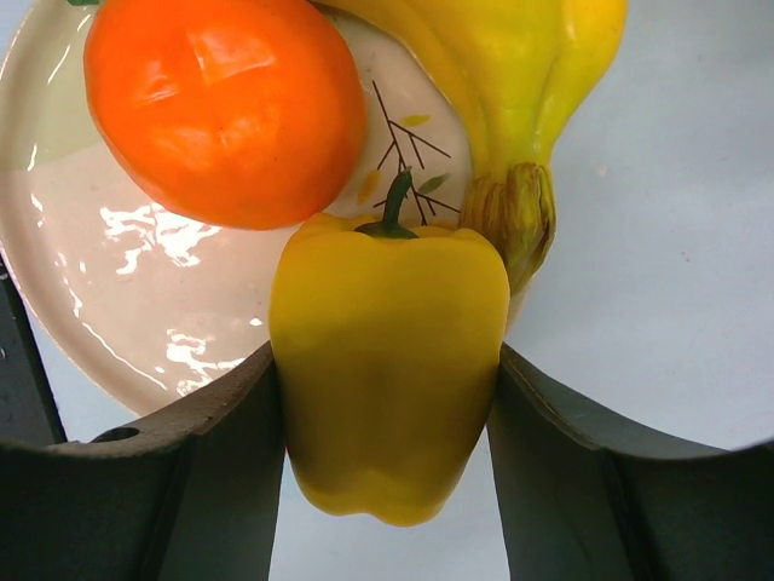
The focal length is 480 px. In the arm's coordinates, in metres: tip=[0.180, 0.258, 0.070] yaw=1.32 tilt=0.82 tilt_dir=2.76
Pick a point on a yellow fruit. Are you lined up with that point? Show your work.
Yellow fruit: pixel (387, 339)
Spot straight below the gripper: (388, 347)
Gap right in the picture ≈ -0.004 m
Gap up in the picture ≈ 0.009 m
Picture right, in the arm's axes = (cos(yaw), sin(yaw)) = (cos(1.32), sin(1.32)) = (0.248, 0.969)
Picture up, in the arm's axes = (-sin(yaw), cos(yaw)) = (-0.969, 0.248)
Move = gap right * picture right + gap up * picture up = -0.004 * (0.248, 0.969) + 0.009 * (-0.969, 0.248) = (-0.010, -0.002) m
Goal = tip + move = (0.180, 0.258) + (-0.010, -0.002) = (0.170, 0.256) m
Length of the move = sqrt((-0.010)^2 + (-0.002)^2) = 0.010 m
Lined up (within 0.02 m)? 0.010 < 0.02, so yes
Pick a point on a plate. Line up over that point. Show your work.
Plate: pixel (121, 303)
Spot straight below the gripper: (388, 347)
Gap right in the picture ≈ -0.100 m
Gap up in the picture ≈ 0.011 m
Picture right, in the arm's axes = (cos(yaw), sin(yaw)) = (cos(1.32), sin(1.32)) = (0.248, 0.969)
Picture up, in the arm's axes = (-sin(yaw), cos(yaw)) = (-0.969, 0.248)
Move = gap right * picture right + gap up * picture up = -0.100 * (0.248, 0.969) + 0.011 * (-0.969, 0.248) = (-0.035, -0.094) m
Goal = tip + move = (0.180, 0.258) + (-0.035, -0.094) = (0.145, 0.164) m
Length of the move = sqrt((-0.035)^2 + (-0.094)^2) = 0.100 m
Already lined up (within 0.02 m)? 0.100 >= 0.02, so no
